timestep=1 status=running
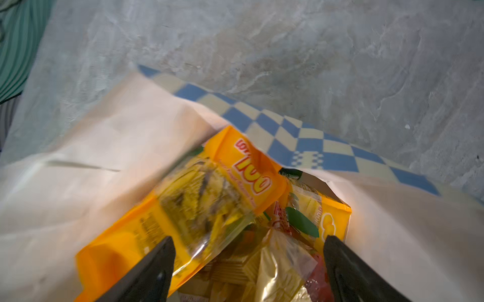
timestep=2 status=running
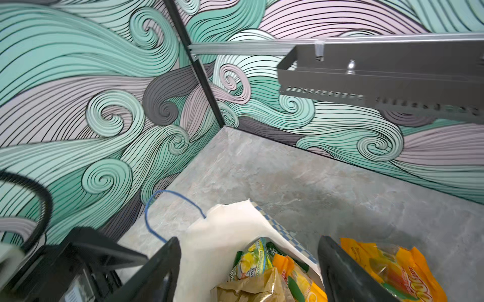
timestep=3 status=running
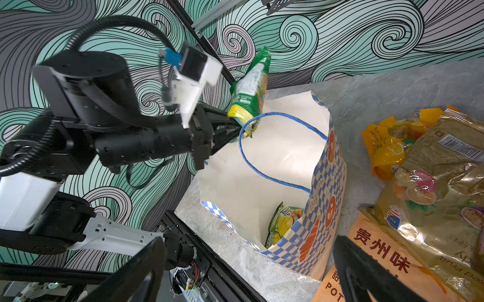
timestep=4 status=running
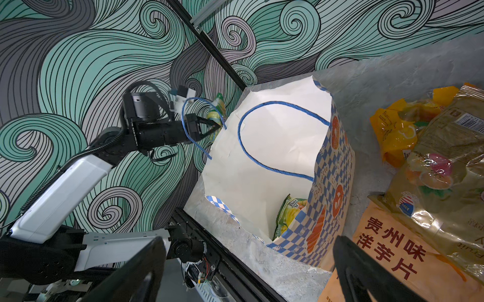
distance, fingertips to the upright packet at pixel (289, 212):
378 millimetres
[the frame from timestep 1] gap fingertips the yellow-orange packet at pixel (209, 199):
42 millimetres
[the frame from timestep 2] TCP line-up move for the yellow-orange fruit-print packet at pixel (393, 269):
Right by 303 millimetres; down by 283 millimetres
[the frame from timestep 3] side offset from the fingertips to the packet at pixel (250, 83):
Right by 6 millimetres
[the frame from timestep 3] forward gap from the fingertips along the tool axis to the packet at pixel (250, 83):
225 millimetres
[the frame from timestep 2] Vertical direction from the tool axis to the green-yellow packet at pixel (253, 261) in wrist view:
Down
